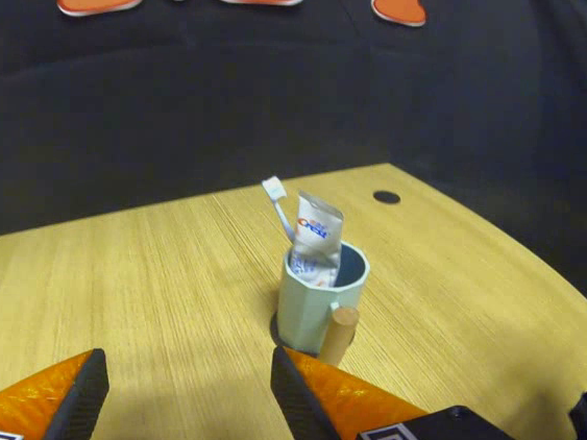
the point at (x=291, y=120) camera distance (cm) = 56.1
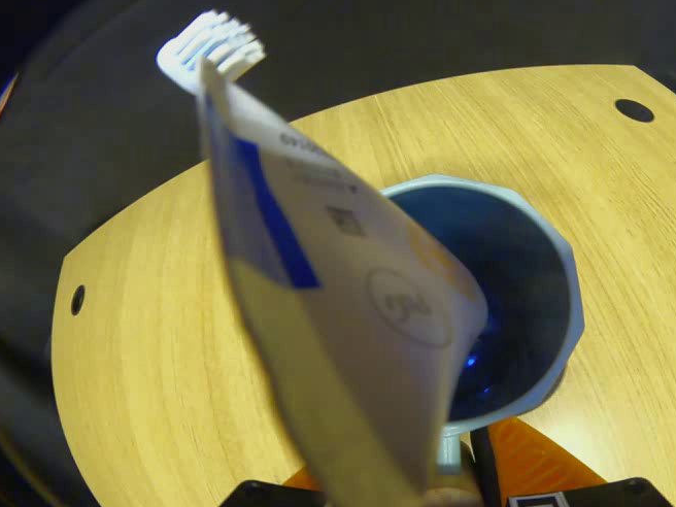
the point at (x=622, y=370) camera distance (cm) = 16.1
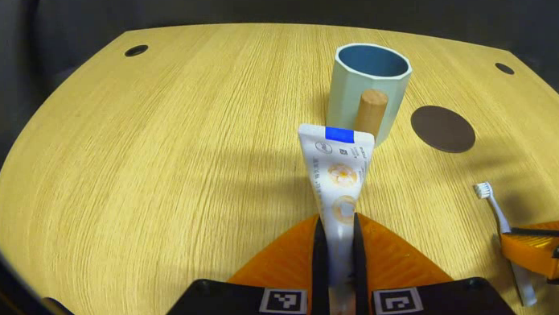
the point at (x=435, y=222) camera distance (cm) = 18.4
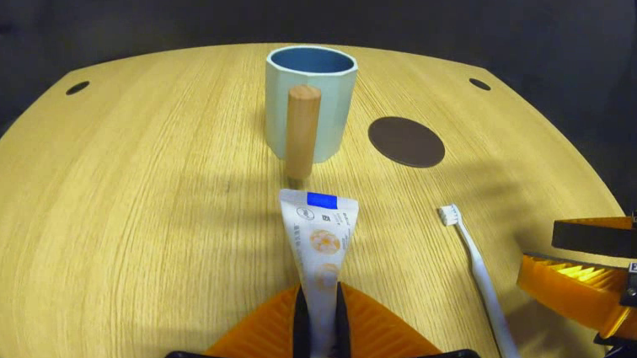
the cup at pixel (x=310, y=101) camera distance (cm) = 14.0
